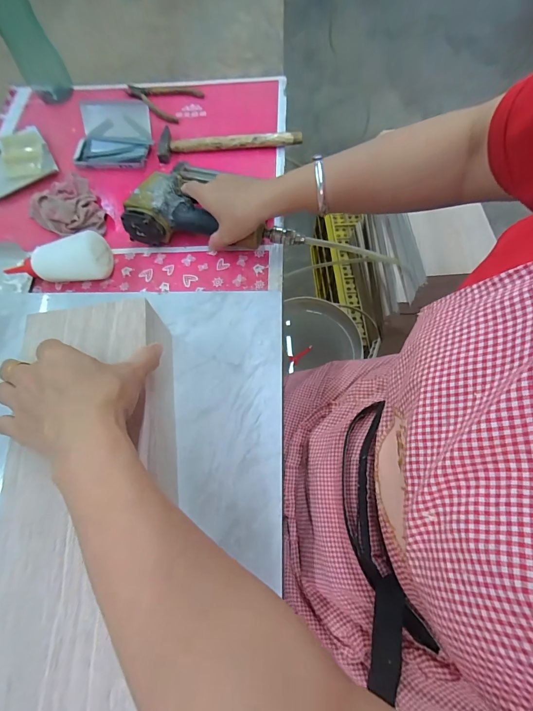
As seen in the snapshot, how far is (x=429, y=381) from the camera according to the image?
202 millimetres

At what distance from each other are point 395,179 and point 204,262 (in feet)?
0.91

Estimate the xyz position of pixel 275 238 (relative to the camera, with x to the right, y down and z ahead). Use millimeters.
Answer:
(13, -165, 462)

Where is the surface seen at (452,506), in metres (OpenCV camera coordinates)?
(0.094, 0.076, 0.166)

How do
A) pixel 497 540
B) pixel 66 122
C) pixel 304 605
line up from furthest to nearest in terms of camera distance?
pixel 66 122 → pixel 304 605 → pixel 497 540

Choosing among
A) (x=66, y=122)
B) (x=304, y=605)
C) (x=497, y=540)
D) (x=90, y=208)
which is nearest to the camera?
(x=497, y=540)

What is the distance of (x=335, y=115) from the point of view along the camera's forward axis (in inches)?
60.39

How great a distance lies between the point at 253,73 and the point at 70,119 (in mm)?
372

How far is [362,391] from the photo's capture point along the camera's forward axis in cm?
40.1

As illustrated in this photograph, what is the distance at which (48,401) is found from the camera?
23.6 centimetres

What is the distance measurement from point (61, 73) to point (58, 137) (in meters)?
0.13

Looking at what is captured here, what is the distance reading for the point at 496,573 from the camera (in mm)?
135

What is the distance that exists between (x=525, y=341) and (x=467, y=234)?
0.40 m

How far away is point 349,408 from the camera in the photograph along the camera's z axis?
1.315 feet

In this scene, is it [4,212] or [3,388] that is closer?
[3,388]

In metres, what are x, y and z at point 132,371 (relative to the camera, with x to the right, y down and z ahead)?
(-0.111, 0.013, 0.270)

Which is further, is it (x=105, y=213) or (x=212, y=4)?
(x=212, y=4)

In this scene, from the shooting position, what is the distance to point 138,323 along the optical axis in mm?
336

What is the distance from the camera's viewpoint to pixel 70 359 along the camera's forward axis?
0.842 ft

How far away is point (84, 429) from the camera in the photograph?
0.683 ft

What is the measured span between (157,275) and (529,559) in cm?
48.8

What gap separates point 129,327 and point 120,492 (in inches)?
7.47

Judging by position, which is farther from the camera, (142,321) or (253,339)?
(253,339)
